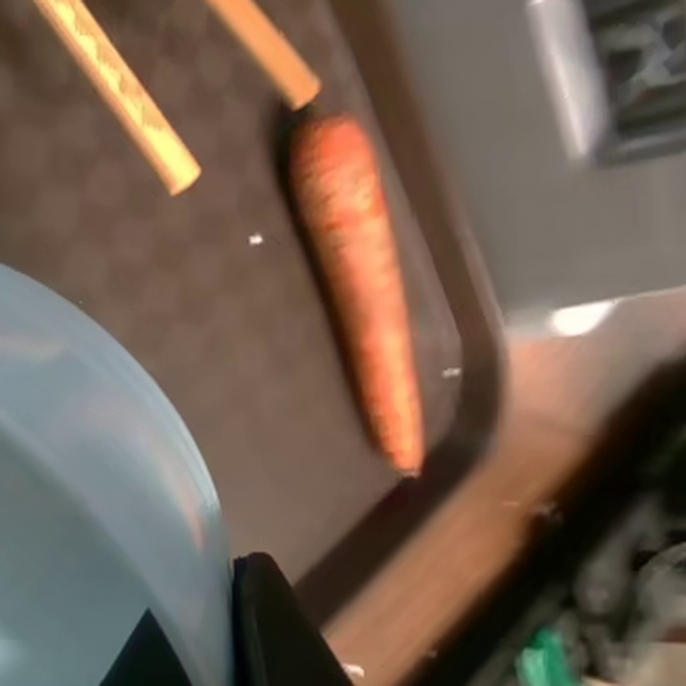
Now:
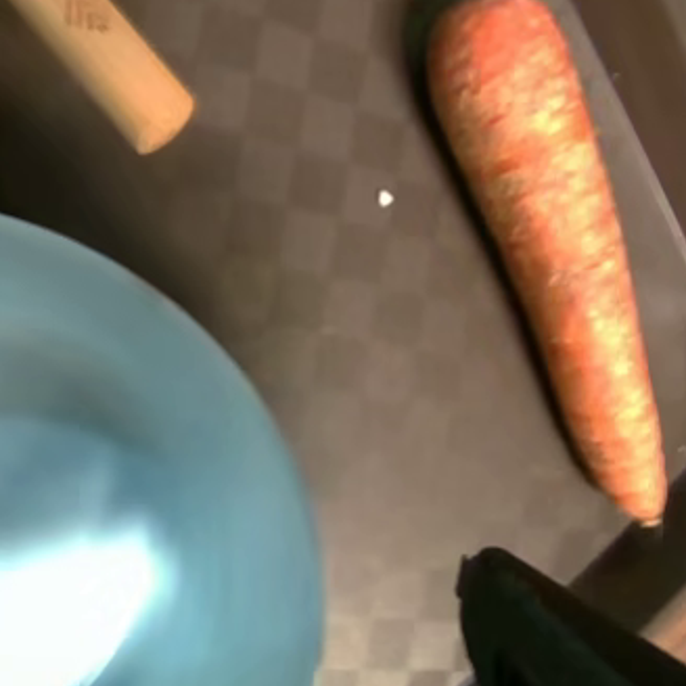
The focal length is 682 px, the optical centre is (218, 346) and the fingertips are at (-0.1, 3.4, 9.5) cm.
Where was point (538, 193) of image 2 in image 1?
[351, 245]
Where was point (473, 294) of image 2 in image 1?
[308, 309]
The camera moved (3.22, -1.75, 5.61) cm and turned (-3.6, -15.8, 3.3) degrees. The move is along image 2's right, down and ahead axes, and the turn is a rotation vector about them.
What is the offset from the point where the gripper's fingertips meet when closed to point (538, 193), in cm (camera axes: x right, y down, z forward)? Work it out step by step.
In image 1: (351, 245)
Lens distortion: small
With the camera's turn undone = (351, 245) rotated by (3.6, 15.8, -3.3) degrees = (558, 174)
Shift in x = 558 - 538 = 20 px
Pixels from centre = 558 - 218 = 340 px
Depth = (focal length × move right - pixels from centre × move ahead) / shift = (682 × 3.22 - 340 × 5.61) / 20 = (2196.04 - 1907.4) / 20 = 288.64 / 20 = 14.4 cm
Right of the camera = (x - centre x) × depth / focal length = (538 - 218) × 14.4 / 682 = 6.8 cm
Down from the camera = (y - centre y) × depth / focal length = (193 - 346) × 14.4 / 682 = -3.2 cm
From the fingertips = (right, down, depth) - fingertips = (6.8, -3.2, 14.4) - (-0.1, 3.4, 9.5) = (6.9, -6.6, 4.9) cm
Would closing now pinch that exact spot? no
